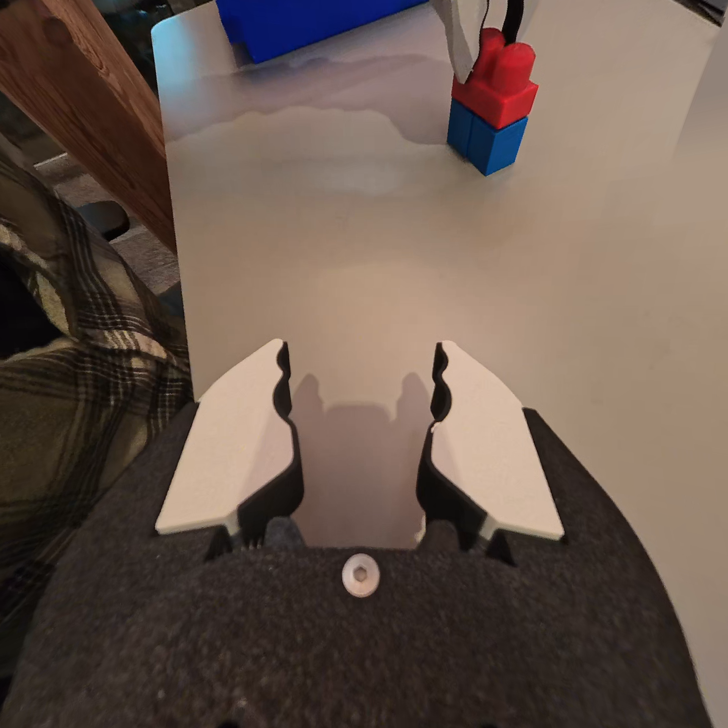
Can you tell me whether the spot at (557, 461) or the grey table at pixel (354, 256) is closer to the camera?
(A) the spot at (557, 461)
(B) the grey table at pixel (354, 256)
A
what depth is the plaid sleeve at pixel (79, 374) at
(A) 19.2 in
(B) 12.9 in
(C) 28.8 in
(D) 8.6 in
D
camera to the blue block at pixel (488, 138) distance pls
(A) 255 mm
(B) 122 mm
A
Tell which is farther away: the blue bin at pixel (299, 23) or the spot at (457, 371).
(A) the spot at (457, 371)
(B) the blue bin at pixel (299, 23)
B
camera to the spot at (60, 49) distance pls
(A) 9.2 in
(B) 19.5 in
B
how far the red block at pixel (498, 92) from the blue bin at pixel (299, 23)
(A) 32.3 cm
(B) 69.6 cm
A
